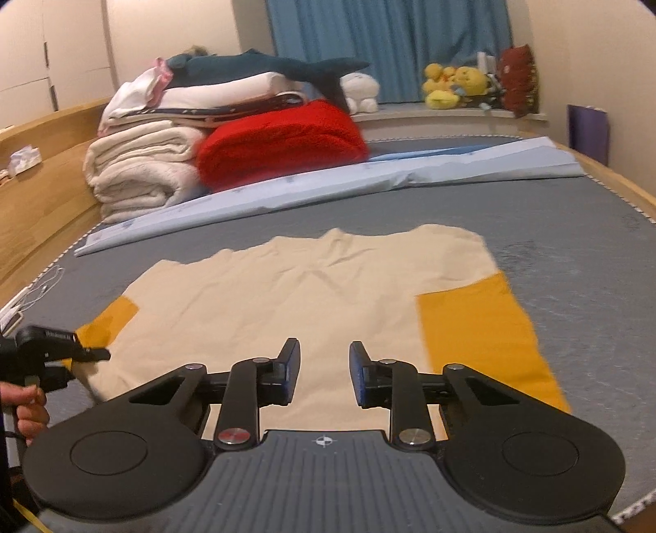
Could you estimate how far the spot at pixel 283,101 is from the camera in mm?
936 mm
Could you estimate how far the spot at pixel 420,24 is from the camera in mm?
1414 mm
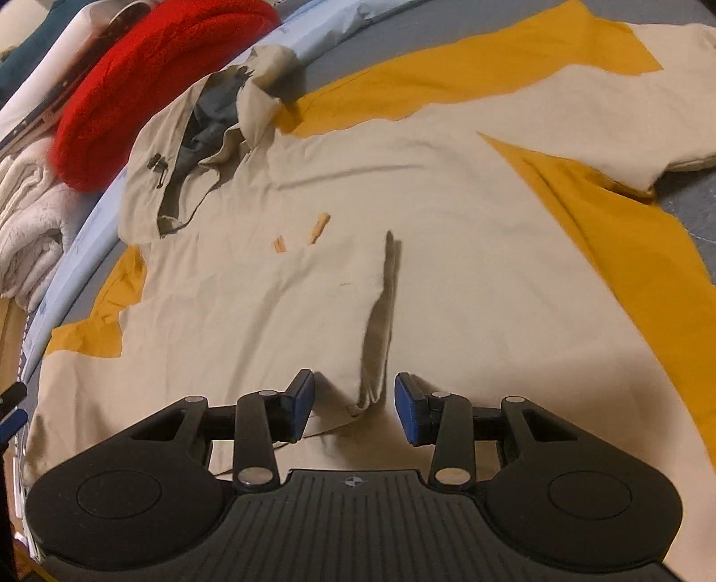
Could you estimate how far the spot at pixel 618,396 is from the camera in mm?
114 mm
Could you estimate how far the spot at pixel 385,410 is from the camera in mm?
163 mm
